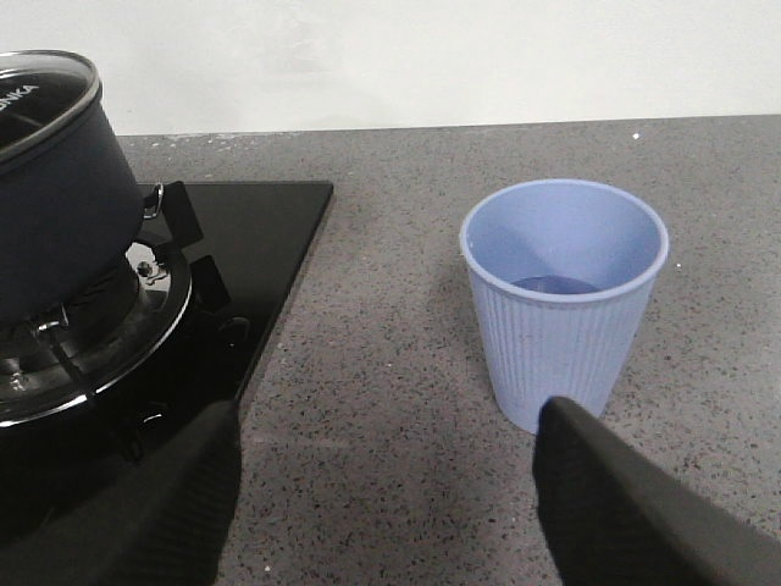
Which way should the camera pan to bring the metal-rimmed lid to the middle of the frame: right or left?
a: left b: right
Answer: a
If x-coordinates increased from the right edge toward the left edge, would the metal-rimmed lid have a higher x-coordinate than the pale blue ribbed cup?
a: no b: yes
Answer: b
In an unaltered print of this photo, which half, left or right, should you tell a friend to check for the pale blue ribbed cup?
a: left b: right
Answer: b
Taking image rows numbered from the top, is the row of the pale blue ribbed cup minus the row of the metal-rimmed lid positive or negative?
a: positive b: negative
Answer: a
